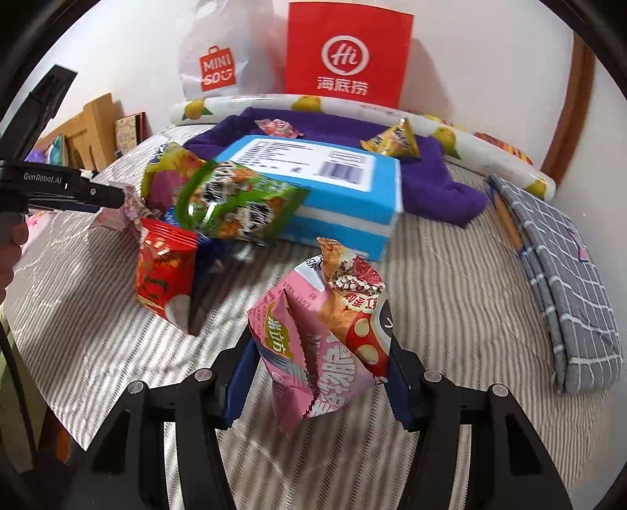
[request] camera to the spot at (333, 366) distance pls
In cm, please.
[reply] Around 8.5 cm.
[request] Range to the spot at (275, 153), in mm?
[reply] Somewhere near 182 mm.
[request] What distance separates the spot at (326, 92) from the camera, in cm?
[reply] Its depth is about 37.6 cm.
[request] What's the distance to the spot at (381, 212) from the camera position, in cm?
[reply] I'd estimate 15.5 cm.
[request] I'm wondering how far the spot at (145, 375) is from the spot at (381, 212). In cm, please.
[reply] About 19.1 cm.
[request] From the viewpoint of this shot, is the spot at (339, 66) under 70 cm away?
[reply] Yes
